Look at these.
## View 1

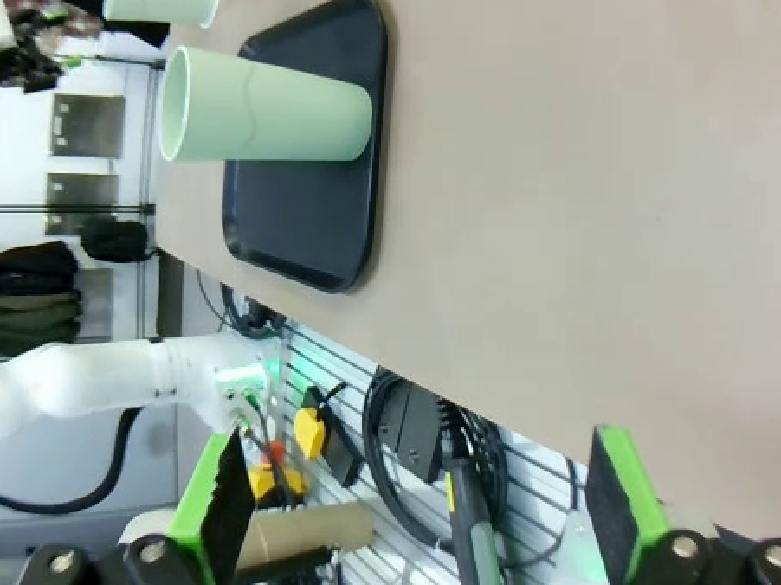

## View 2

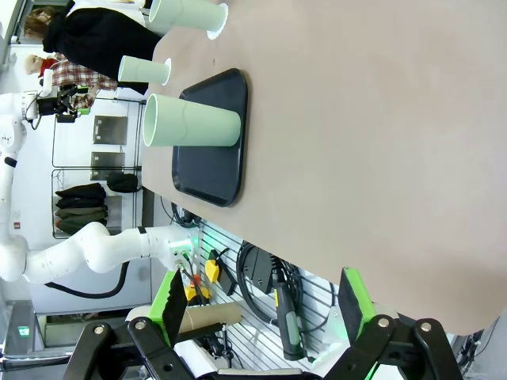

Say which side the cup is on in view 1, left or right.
left
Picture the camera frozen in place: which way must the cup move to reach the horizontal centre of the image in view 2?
right
